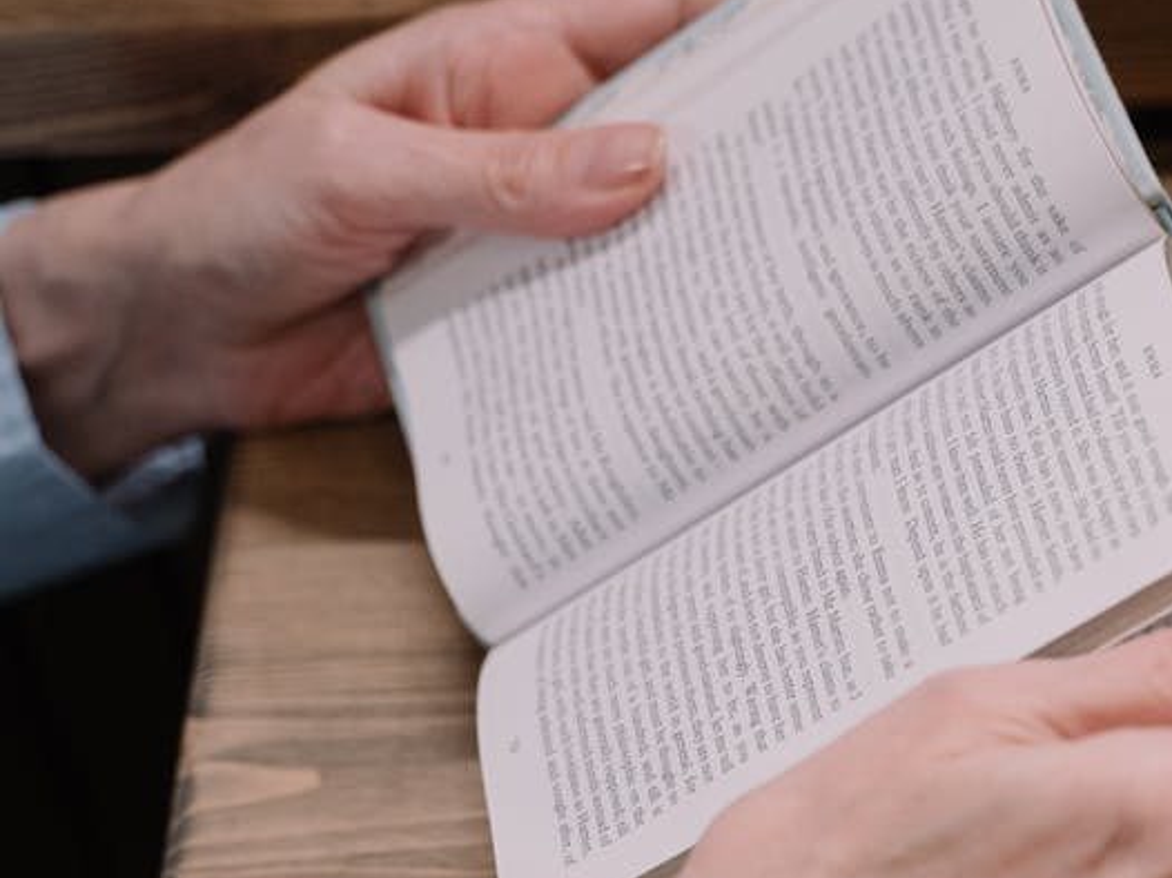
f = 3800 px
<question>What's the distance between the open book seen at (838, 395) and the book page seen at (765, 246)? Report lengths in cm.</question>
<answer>3.9 centimetres</answer>
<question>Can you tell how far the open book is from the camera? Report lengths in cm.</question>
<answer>77.4 centimetres</answer>
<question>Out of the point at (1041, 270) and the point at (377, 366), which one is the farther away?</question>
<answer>The point at (377, 366)</answer>
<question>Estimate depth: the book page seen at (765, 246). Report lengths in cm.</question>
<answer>78.9 centimetres</answer>
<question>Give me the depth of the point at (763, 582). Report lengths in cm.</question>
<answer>73.4 centimetres</answer>
